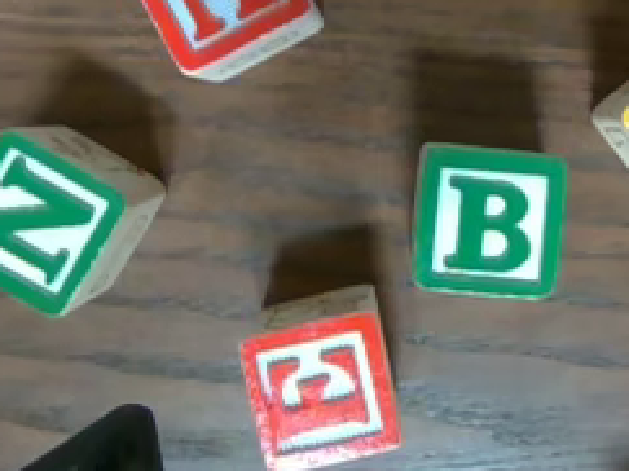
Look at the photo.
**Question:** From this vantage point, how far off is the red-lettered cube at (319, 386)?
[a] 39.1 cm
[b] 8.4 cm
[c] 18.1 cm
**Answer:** c

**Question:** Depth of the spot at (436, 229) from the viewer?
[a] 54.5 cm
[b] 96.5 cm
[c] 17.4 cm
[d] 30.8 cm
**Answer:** c

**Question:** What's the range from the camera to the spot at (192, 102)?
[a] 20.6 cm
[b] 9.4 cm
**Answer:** a

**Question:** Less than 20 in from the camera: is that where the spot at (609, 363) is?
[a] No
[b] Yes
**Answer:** b

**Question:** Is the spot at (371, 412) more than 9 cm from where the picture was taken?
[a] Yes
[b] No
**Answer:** a

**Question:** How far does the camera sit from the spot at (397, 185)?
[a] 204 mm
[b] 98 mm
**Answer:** a

